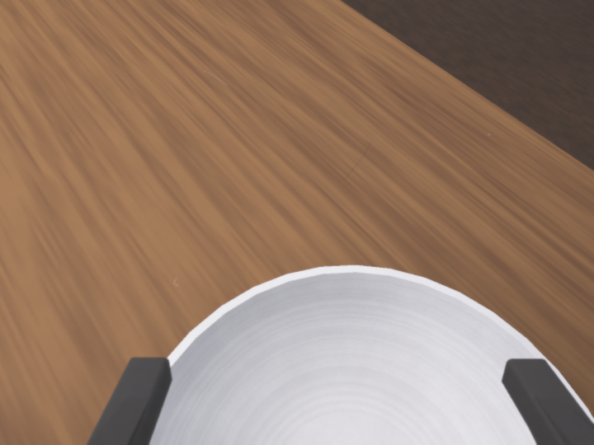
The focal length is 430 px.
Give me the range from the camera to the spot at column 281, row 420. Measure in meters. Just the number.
0.171
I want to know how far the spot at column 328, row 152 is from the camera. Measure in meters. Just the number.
0.261
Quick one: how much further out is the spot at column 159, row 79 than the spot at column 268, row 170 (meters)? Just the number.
0.039
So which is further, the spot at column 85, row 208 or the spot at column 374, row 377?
spot at column 85, row 208
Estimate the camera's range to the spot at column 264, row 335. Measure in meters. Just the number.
0.168
